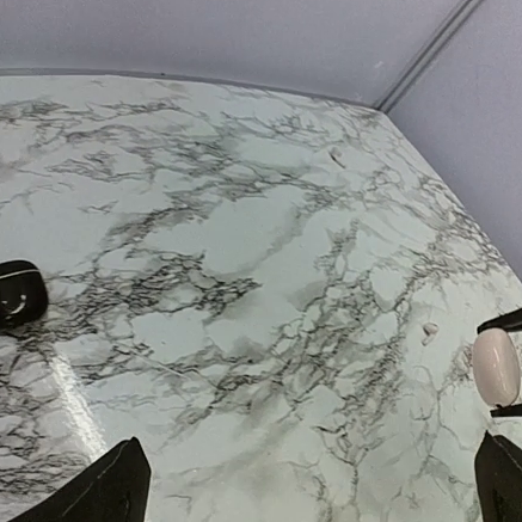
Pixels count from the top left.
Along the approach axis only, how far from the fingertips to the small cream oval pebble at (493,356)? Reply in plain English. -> About 10.7 cm along the axis.
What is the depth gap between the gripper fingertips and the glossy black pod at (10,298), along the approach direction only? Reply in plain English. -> About 11.1 cm, forward only.
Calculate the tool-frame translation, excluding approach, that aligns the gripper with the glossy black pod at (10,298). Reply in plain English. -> The alignment correction needed for the glossy black pod at (10,298) in the gripper's own frame is 18.7 cm left and 2.1 cm down.
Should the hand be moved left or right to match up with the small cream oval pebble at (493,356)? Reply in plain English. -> Confirmed: right.
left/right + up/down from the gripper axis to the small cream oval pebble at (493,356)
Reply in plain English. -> It's 10.6 cm right and 5.3 cm down in the gripper's frame.
